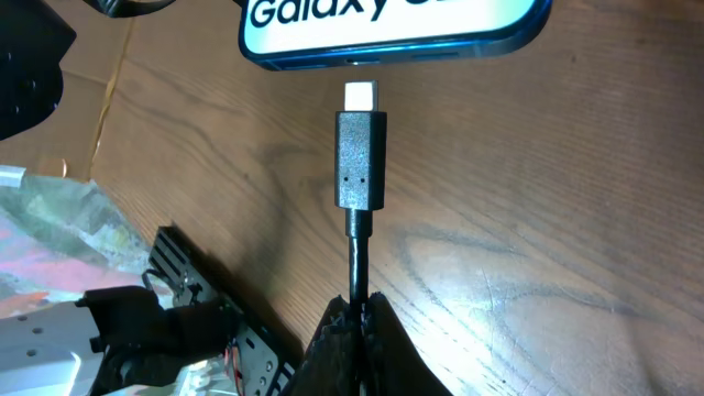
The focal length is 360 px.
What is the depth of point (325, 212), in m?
0.37
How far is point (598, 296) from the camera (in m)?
0.24
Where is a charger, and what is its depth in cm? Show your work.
Location: (362, 165)
Edge pixels: (356, 314), (362, 82)
Apparent size = √((362 − 356)² + (314 − 82)²) = 232 px
True size ≈ 5.8 cm
Distance from the camera = focal length × true size ÷ apparent size = 360 × 5.8 ÷ 232 = 9.0 cm
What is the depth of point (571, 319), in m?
0.24
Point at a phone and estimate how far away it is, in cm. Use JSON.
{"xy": [396, 25], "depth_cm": 7.8}
